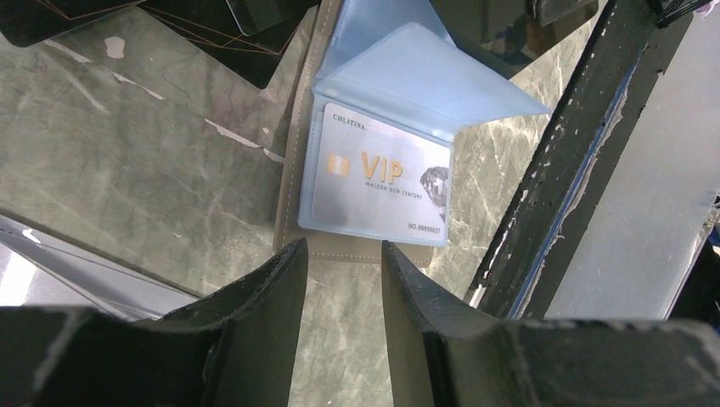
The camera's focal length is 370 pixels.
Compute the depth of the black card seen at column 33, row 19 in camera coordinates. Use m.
0.106 meters.
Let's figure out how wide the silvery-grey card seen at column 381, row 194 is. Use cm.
5.7 centimeters.
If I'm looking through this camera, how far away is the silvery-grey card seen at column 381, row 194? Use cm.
17.9 centimeters.
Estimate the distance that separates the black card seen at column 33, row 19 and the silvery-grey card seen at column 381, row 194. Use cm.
13.8 centimeters.
